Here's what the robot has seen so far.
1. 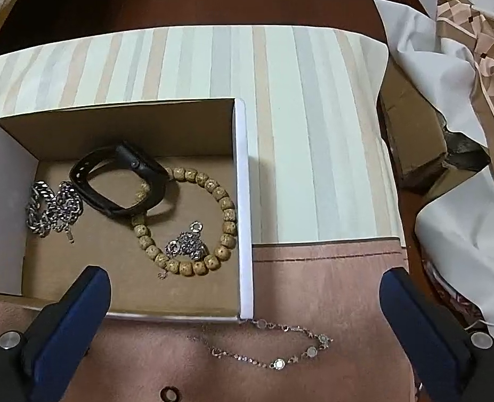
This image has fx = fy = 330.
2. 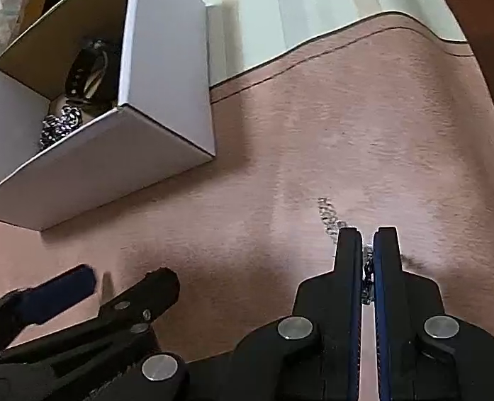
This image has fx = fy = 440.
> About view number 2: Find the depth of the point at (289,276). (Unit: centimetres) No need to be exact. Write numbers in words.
twenty centimetres
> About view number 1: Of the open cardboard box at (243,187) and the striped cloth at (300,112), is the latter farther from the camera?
yes
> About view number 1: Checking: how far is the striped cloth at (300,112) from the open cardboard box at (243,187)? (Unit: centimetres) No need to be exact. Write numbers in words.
thirteen centimetres
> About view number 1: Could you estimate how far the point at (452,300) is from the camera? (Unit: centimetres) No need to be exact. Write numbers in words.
fifty-four centimetres
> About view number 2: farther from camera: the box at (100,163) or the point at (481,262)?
the box at (100,163)
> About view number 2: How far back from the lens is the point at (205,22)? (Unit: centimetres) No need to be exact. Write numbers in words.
twenty-seven centimetres
